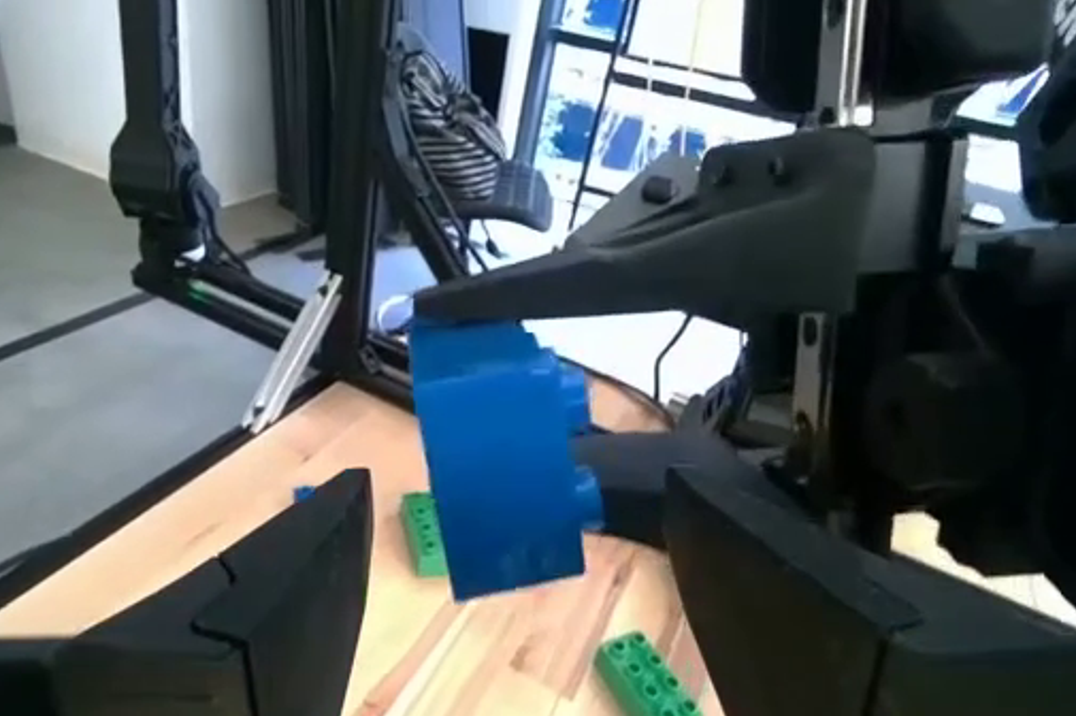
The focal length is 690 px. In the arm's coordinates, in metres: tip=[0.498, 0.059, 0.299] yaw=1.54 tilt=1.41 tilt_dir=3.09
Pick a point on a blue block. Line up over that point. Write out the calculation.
Blue block: pixel (501, 399)
Where the gripper would land: (528, 493)
Gap right in the image: about -0.008 m
Gap up in the image: about -0.003 m
Image right, in the arm's axes = (cos(yaw), sin(yaw)) = (cos(1.54), sin(1.54)) = (0.031, 1.000)
Image up, in the arm's axes = (-sin(yaw), cos(yaw)) = (-1.000, 0.031)
Move = gap right * image right + gap up * image up = -0.008 * (0.031, 1.000) + (-0.003) * (-1.000, 0.031) = (0.003, -0.008) m
Target = tip + move = (0.498, 0.059) + (0.003, -0.008) = (0.501, 0.051) m
Length of the move = sqrt(0.003^2 + (-0.008)^2) = 0.009 m
Lined up before moving (within 0.02 m)? 0.009 < 0.02, so yes
